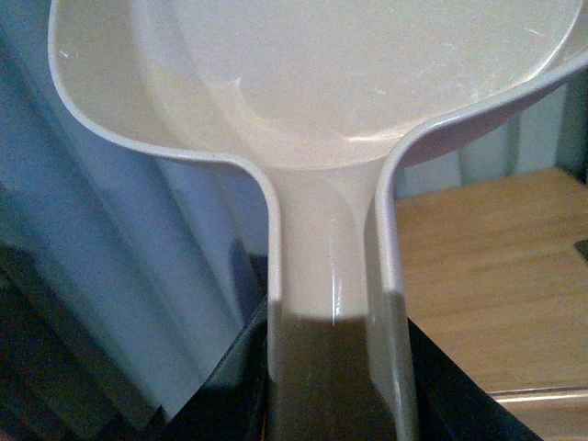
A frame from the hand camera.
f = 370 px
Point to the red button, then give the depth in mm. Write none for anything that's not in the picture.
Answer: none
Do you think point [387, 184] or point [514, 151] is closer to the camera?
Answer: The nearer one is point [387, 184].
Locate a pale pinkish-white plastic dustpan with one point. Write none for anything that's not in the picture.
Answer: [350, 84]
